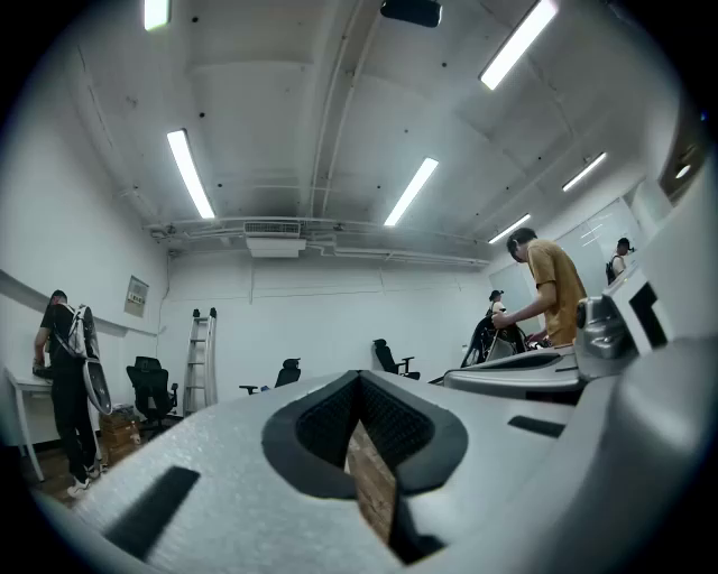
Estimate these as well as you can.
(1) Distance of the point at 272,342 from the lens in meters?
Solution: 2.68 metres.
(2) Distance of the point at 458,247 from the lens in meters?
Solution: 4.80 metres.
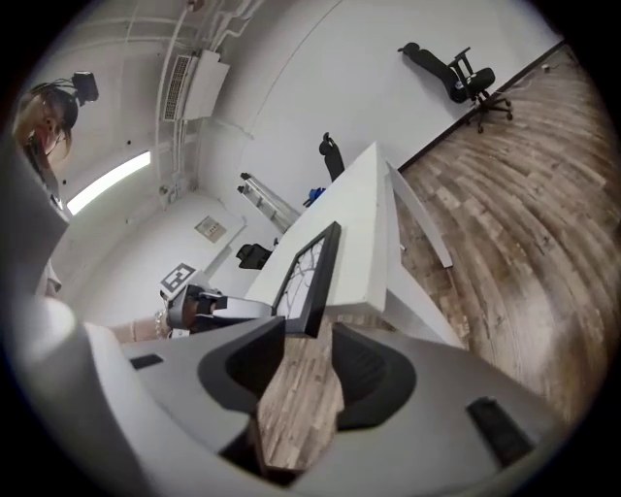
(3) Distance of the point at 350,155 from the lens in meters?
Solution: 1.84 metres.
(4) Distance of the point at 287,228 from the lens in meters?
Solution: 2.89 metres.
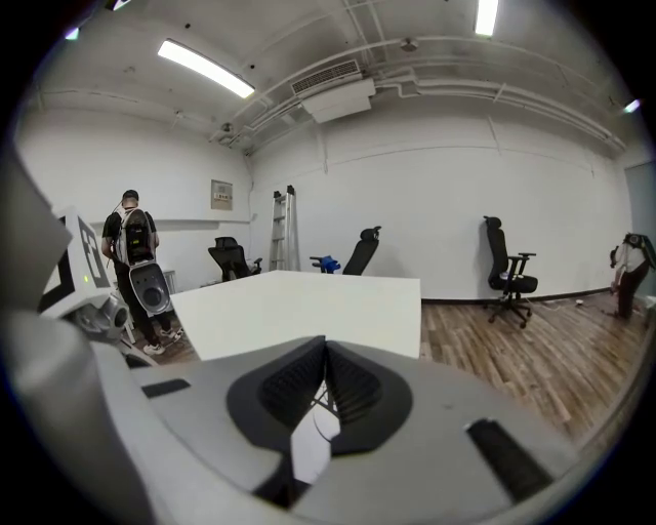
(5) Distance of the point at 328,236 from the lens in meters?
Solution: 2.48 metres.
(6) Distance of the point at 407,175 from the lens in meters?
Solution: 1.84 metres.
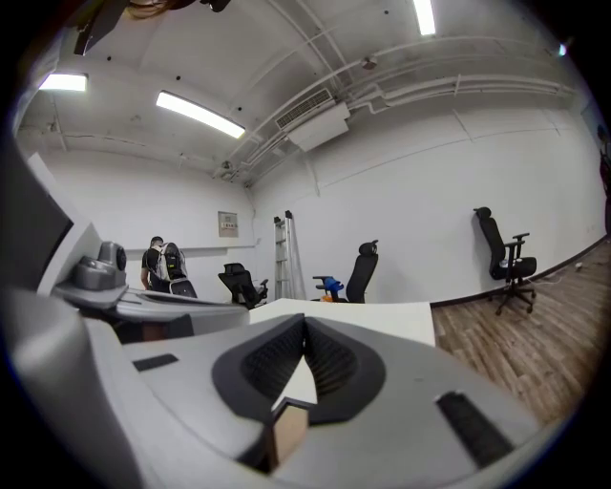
(7) Distance of the point at 269,207 from the lens in meters?
Solution: 3.20 metres.
(8) Distance of the point at 289,141 from the lens in meters?
Solution: 2.64 metres.
